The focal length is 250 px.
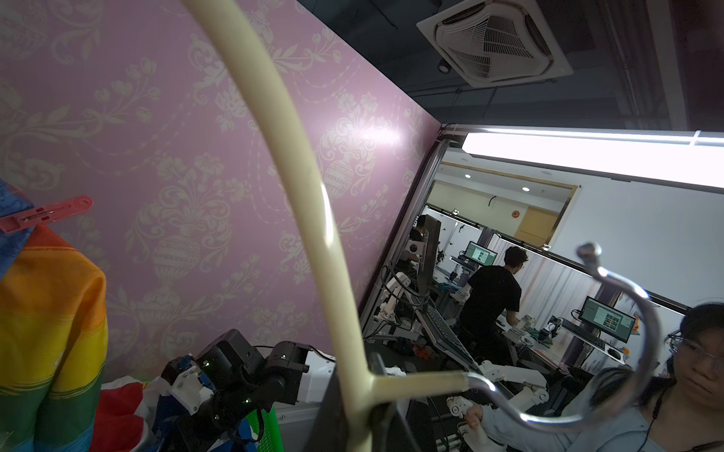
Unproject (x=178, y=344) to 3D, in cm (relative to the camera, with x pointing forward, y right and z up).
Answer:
(58.4, -41.6, -26.4)

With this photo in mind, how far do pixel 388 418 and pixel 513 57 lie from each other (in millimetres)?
2680

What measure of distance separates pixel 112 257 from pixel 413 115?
0.75 meters

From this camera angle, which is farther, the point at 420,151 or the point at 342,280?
the point at 420,151

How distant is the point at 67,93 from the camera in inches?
15.41

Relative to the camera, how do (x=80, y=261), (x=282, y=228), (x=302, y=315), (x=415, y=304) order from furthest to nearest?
(x=415, y=304) → (x=302, y=315) → (x=282, y=228) → (x=80, y=261)

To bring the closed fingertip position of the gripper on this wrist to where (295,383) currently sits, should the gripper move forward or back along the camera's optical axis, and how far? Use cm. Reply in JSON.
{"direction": "forward", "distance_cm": 29.5}

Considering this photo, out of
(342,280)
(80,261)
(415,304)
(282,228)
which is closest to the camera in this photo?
(342,280)

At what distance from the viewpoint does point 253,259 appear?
2.017 ft

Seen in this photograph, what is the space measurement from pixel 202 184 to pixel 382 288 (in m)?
0.56

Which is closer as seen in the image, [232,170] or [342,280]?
[342,280]

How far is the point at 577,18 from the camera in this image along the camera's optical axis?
71.97 inches

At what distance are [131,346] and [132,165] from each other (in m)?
0.36

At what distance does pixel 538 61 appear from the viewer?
1.98 meters

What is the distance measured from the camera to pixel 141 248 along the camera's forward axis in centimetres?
49.5

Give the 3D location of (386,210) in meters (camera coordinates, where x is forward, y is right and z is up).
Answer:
(0.770, 0.083, 0.032)

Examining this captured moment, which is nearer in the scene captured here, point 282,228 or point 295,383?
point 295,383

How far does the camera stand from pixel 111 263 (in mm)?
479

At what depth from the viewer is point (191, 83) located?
46.1cm

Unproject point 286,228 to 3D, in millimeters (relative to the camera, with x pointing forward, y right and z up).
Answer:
(632, -180, -15)

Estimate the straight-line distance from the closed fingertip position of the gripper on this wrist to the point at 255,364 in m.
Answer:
0.40

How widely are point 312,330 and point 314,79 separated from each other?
637 mm

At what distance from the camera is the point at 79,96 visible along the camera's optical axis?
398mm

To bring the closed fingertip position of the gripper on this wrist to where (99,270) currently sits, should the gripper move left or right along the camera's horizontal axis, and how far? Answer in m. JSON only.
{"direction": "left", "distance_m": 0.230}

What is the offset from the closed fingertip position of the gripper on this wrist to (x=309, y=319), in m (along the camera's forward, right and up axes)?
(0.656, -0.147, -0.221)

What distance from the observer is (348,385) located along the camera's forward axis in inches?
2.49

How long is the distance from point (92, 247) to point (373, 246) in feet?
2.04
